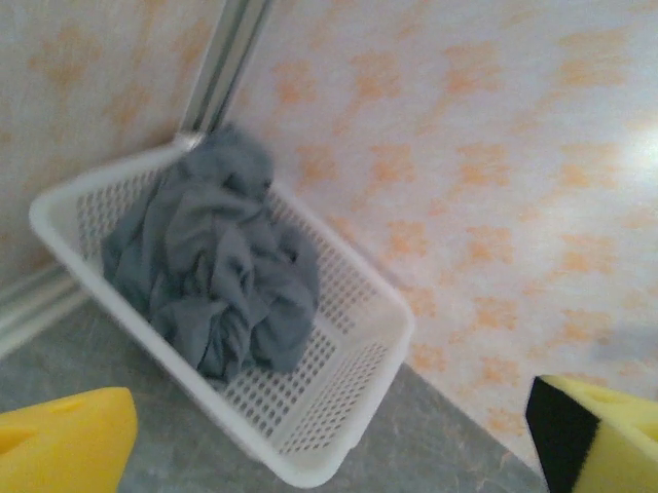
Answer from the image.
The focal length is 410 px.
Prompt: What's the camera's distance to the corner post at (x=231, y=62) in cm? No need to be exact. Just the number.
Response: 45

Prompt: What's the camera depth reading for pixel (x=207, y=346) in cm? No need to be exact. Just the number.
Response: 38

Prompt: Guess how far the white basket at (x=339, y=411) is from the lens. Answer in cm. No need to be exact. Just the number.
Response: 39

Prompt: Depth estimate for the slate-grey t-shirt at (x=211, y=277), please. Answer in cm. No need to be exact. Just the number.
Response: 40

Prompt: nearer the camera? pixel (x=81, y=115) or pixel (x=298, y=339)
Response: pixel (x=81, y=115)

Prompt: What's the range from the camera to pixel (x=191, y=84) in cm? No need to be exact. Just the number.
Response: 46

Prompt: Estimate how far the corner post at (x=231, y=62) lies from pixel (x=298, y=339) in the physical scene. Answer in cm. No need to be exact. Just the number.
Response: 31

